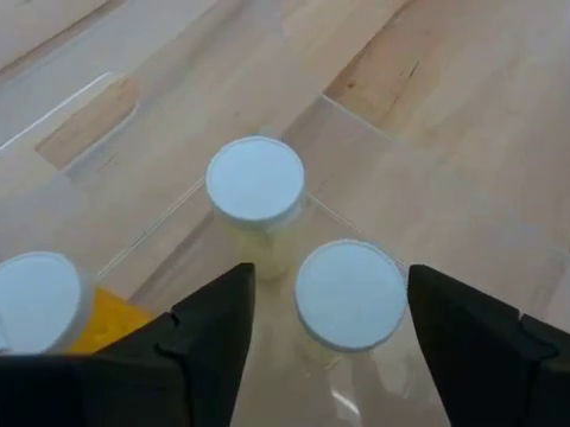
* **the surface at x=463, y=142 depth estimate (inches):** 7.5
* **the surface at x=261, y=70 distance from viewpoint (inches):** 8.2
* **shallower of the surface at x=455, y=247 and the surface at x=179, y=78:** surface at x=455, y=247
* **camera-nearest of the surface at x=267, y=390 and the surface at x=399, y=242:** surface at x=267, y=390
* **the surface at x=159, y=199 distance from lens (inches):** 6.9
